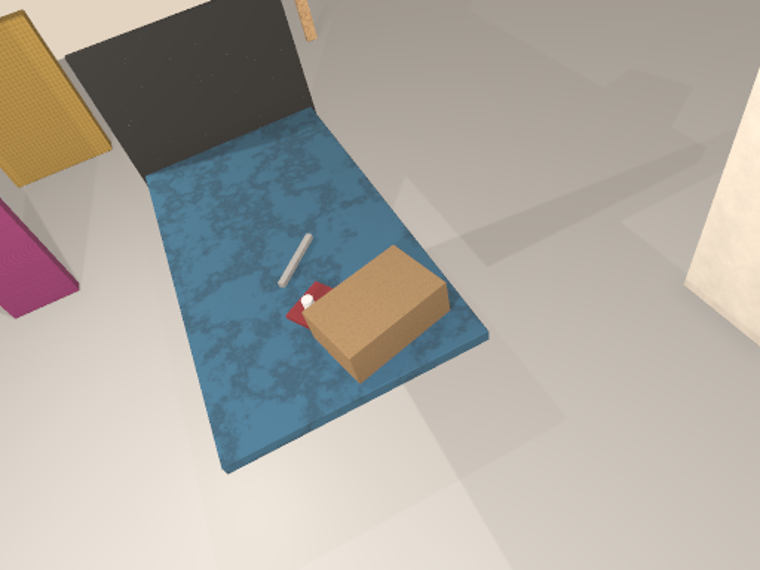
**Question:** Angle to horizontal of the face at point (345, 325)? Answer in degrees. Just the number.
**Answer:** 0

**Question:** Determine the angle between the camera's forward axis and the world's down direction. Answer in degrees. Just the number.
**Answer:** 42

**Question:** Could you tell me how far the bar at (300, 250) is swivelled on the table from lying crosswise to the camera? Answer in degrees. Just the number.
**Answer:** 71

